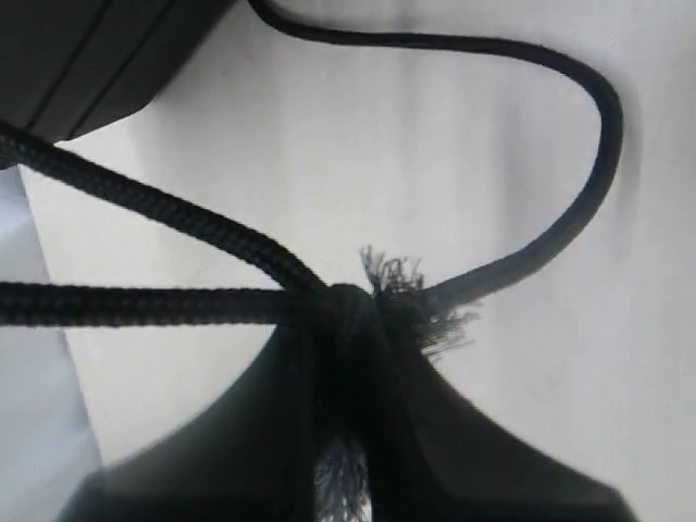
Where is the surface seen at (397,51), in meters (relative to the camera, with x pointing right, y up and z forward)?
(0.022, 0.079, 0.230)

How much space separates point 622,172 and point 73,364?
1.530 feet

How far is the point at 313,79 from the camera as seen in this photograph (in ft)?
0.839

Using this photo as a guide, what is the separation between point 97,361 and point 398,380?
435 millimetres

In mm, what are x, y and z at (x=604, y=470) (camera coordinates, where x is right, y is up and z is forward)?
(112, -101, 234)

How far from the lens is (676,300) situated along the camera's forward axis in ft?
0.655

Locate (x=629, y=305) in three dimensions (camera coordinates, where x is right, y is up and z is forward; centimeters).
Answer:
(10.9, -2.6, 20.9)

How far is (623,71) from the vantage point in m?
0.188

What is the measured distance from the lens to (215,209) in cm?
31.9

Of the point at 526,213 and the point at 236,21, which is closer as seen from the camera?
the point at 526,213

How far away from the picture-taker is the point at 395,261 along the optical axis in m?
0.261

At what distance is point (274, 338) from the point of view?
0.335 ft

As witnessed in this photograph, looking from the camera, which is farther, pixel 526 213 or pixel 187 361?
pixel 187 361

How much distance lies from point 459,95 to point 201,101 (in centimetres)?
15.0

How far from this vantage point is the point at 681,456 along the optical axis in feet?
0.705

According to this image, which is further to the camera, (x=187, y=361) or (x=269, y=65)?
(x=187, y=361)

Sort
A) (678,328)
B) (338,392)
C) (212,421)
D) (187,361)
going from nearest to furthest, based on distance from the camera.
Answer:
(212,421) < (338,392) < (678,328) < (187,361)

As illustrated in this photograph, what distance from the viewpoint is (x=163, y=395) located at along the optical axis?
0.413 m

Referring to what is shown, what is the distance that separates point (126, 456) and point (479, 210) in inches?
15.94

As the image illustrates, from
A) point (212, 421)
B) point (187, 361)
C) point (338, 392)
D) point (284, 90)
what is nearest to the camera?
point (212, 421)

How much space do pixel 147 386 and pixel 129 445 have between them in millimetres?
83

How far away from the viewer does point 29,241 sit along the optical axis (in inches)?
17.37

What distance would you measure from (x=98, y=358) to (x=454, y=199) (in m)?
0.354
